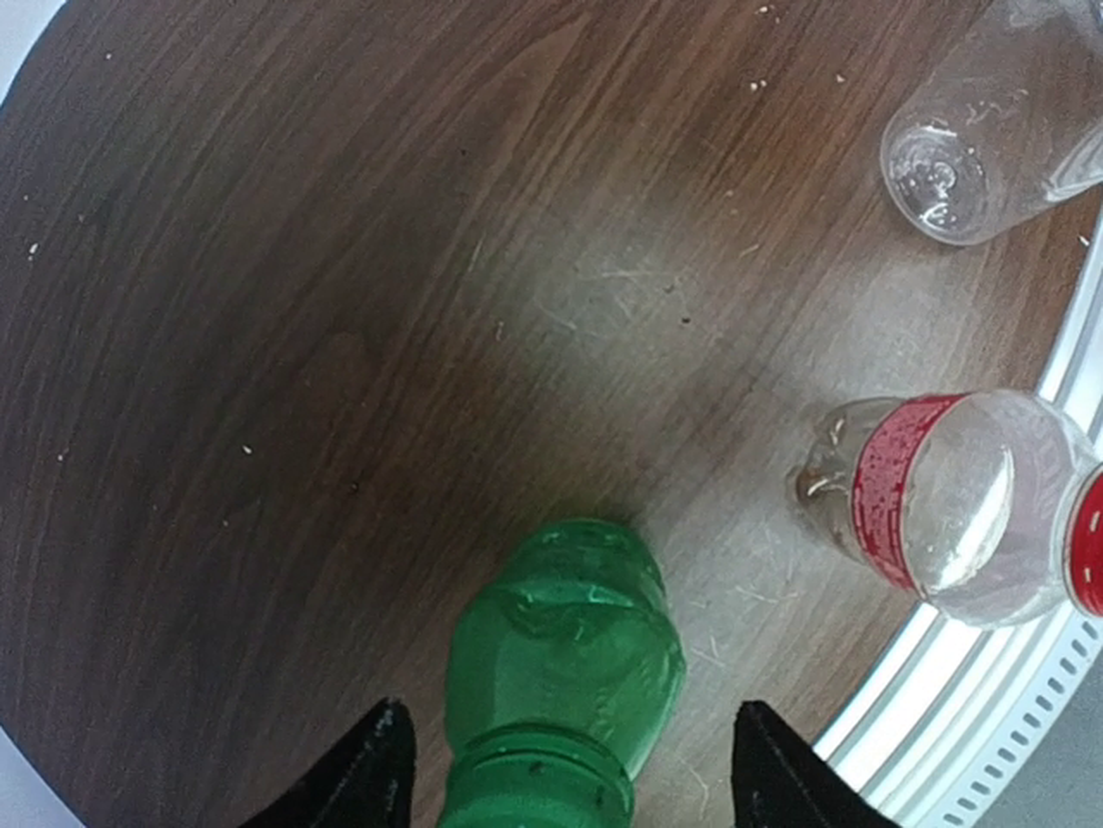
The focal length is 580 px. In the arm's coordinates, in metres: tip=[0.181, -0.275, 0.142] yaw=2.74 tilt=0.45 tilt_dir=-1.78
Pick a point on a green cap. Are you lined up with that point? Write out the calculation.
Green cap: pixel (526, 777)
Spot straight below the gripper: (572, 732)
Error right in the picture ≈ -0.006 m
Error up in the picture ≈ -0.001 m
Picture right, in the arm's axes = (cos(yaw), sin(yaw)) = (cos(2.74), sin(2.74)) = (-0.920, 0.391)
Picture up, in the arm's axes = (-sin(yaw), cos(yaw)) = (-0.391, -0.920)
Move = error right × picture right + error up × picture up = -0.006 × (-0.920, 0.391) + (-0.001) × (-0.391, -0.920) = (0.006, -0.001) m
New position = tip + move = (0.181, -0.275) + (0.006, -0.001) = (0.187, -0.276) m
Distance to move = √(0.006² + (-0.001)²) = 0.006 m
Lined up (within 0.02 m)? 0.006 < 0.02, so yes
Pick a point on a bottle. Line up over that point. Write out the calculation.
Bottle: pixel (967, 495)
Spot straight below the gripper: (572, 732)
Error right in the picture ≈ 0.084 m
Error up in the picture ≈ 0.040 m
Picture right, in the arm's axes = (cos(yaw), sin(yaw)) = (cos(2.74), sin(2.74)) = (-0.920, 0.391)
Picture up, in the arm's axes = (-sin(yaw), cos(yaw)) = (-0.391, -0.920)
Move = error right × picture right + error up × picture up = 0.084 × (-0.920, 0.391) + 0.040 × (-0.391, -0.920) = (-0.093, -0.004) m
New position = tip + move = (0.181, -0.275) + (-0.093, -0.004) = (0.088, -0.279) m
Distance to move = √((-0.093)² + (-0.004)²) = 0.093 m
Already lined up (within 0.02 m)? 0.093 ≥ 0.02, so no
